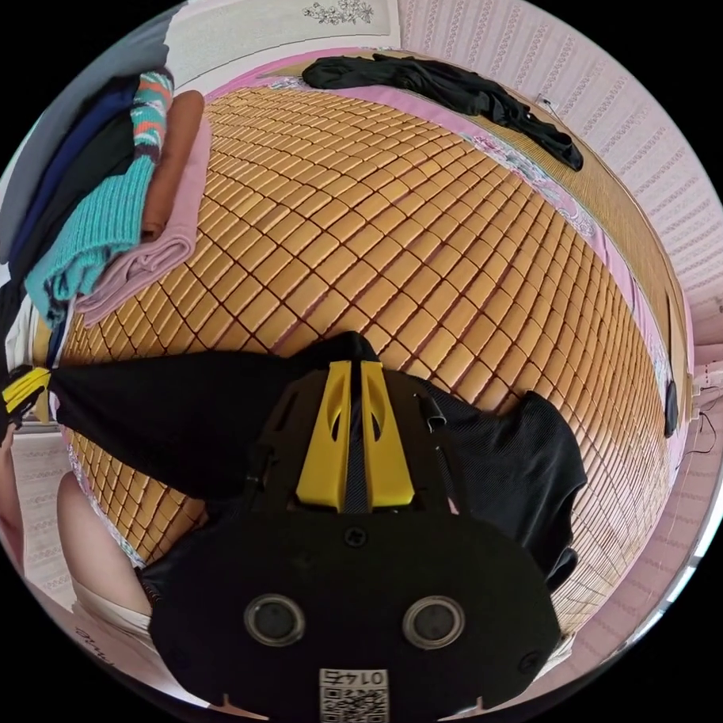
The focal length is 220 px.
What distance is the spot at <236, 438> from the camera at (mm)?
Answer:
Maybe 175 mm.
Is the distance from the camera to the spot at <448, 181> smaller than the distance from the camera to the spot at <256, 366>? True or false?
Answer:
False
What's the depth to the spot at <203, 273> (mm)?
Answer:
About 198 mm from the camera.
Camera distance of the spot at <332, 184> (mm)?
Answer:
Roughly 216 mm from the viewpoint.
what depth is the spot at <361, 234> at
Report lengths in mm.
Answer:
Depth: 210 mm.
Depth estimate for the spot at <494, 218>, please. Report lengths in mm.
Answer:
Close to 230 mm.
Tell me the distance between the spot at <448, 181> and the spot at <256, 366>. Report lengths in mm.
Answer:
Estimated: 334 mm.
